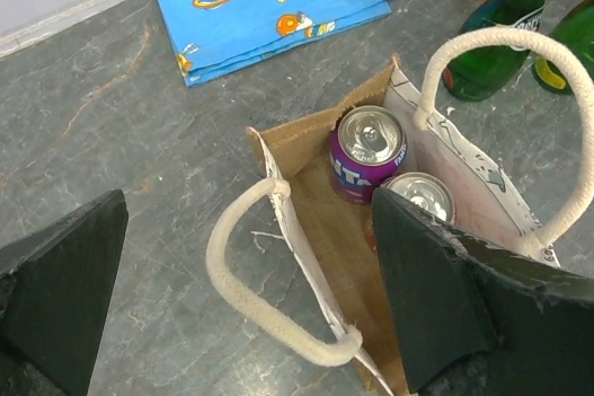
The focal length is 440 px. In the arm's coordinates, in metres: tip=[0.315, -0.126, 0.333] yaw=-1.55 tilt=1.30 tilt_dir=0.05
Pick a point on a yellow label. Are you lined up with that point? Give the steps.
Yellow label: at (546, 73)
Going straight down, the gripper lands at: (294, 289)
Offset right in the picture ≈ 0.277 m
Offset up in the picture ≈ 0.204 m
Picture right, in the arm's axes = (cos(yaw), sin(yaw)) = (cos(-1.55), sin(-1.55)) = (0.021, -1.000)
Picture up, in the arm's axes = (-sin(yaw), cos(yaw)) = (1.000, 0.021)
Move = offset right * picture right + offset up * picture up = 0.277 * (0.021, -1.000) + 0.204 * (1.000, 0.021) = (0.210, -0.273) m
Target = tip + move = (0.315, -0.126) + (0.210, -0.273) = (0.525, -0.399) m
Length of the move = sqrt(0.210^2 + (-0.273)^2) = 0.344 m
Lined up (within 0.02 m)? 0.344 >= 0.02, so no
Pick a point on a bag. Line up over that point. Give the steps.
Bag: at (322, 226)
Going straight down, the gripper lands at: (294, 289)
Offset right in the picture ≈ 0.032 m
Offset up in the picture ≈ 0.060 m
Picture right, in the arm's axes = (cos(yaw), sin(yaw)) = (cos(-1.55), sin(-1.55)) = (0.021, -1.000)
Picture up, in the arm's axes = (-sin(yaw), cos(yaw)) = (1.000, 0.021)
Move = offset right * picture right + offset up * picture up = 0.032 * (0.021, -1.000) + 0.060 * (1.000, 0.021) = (0.061, -0.031) m
Target = tip + move = (0.315, -0.126) + (0.061, -0.031) = (0.376, -0.157) m
Length of the move = sqrt(0.061^2 + (-0.031)^2) = 0.068 m
Lined up already (within 0.02 m)? 0.068 >= 0.02, so no
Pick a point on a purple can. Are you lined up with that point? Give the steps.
Purple can: at (368, 143)
Going straight down, the gripper lands at: (294, 289)
Offset right in the picture ≈ 0.071 m
Offset up in the picture ≈ 0.101 m
Picture right, in the arm's axes = (cos(yaw), sin(yaw)) = (cos(-1.55), sin(-1.55)) = (0.021, -1.000)
Picture up, in the arm's axes = (-sin(yaw), cos(yaw)) = (1.000, 0.021)
Move = offset right * picture right + offset up * picture up = 0.071 * (0.021, -1.000) + 0.101 * (1.000, 0.021) = (0.102, -0.069) m
Target = tip + move = (0.315, -0.126) + (0.102, -0.069) = (0.417, -0.195) m
Length of the move = sqrt(0.102^2 + (-0.069)^2) = 0.123 m
Lined up (within 0.02 m)? 0.123 >= 0.02, so no
